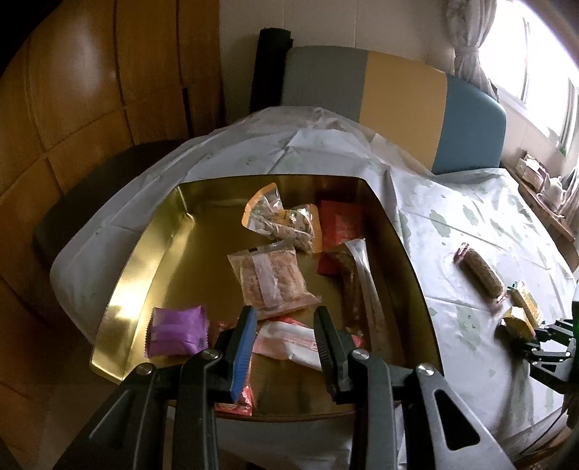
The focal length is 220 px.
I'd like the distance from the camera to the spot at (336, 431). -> About 133 mm.
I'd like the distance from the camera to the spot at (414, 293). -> About 169 mm.
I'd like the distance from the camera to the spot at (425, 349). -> About 140 mm.
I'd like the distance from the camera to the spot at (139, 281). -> About 206 mm.
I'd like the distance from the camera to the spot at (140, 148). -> About 644 mm.
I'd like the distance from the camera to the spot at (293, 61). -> About 743 mm.
